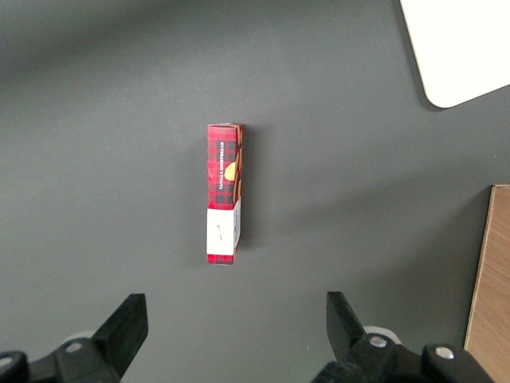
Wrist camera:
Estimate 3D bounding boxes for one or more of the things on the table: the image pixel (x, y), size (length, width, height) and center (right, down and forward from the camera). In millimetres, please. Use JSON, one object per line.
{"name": "red plaid box", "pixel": [225, 141], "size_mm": [208, 49, 96], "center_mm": [-44, -1, 495]}

